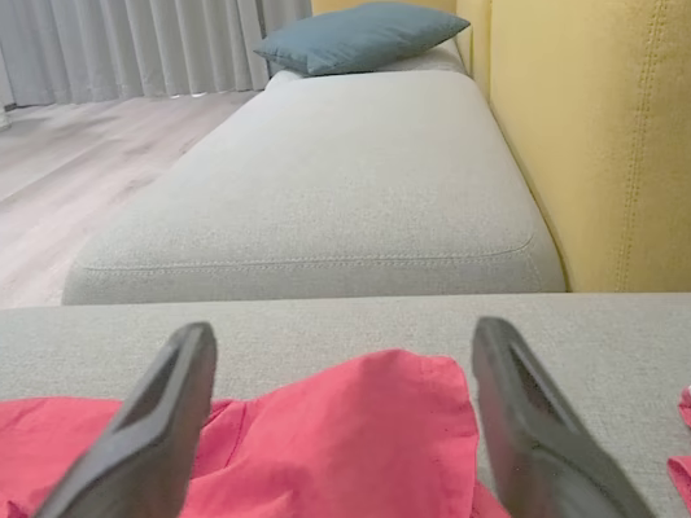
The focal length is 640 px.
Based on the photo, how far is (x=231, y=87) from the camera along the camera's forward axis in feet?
12.889

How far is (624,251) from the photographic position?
23.22 inches

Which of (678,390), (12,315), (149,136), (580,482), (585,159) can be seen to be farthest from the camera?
(149,136)

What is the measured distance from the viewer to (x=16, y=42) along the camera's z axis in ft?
12.948

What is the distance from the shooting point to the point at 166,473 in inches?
3.22

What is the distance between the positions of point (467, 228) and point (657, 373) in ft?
1.128

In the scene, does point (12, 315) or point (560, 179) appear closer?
point (12, 315)

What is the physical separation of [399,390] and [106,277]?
1.732ft

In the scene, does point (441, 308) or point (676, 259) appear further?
point (676, 259)

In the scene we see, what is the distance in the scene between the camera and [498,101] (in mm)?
1305

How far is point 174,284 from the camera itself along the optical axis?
0.686 metres

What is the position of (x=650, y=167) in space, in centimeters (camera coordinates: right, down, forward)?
(25.9, -7.7, 54.9)

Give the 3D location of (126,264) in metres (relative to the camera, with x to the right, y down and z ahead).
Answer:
(-0.244, 0.007, 0.704)

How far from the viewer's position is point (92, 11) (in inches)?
150.95

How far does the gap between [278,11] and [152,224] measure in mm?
3312

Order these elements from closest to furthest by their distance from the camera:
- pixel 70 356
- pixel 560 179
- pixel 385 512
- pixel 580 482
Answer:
pixel 580 482 → pixel 385 512 → pixel 70 356 → pixel 560 179

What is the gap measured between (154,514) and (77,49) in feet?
14.389

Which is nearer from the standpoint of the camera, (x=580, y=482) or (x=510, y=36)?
(x=580, y=482)

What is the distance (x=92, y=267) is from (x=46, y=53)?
12.576 feet

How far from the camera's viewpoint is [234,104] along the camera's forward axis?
3.520 m

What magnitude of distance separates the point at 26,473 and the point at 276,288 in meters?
0.429

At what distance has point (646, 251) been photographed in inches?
22.70

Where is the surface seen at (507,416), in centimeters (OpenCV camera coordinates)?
(2.2, 2.1, 8.6)
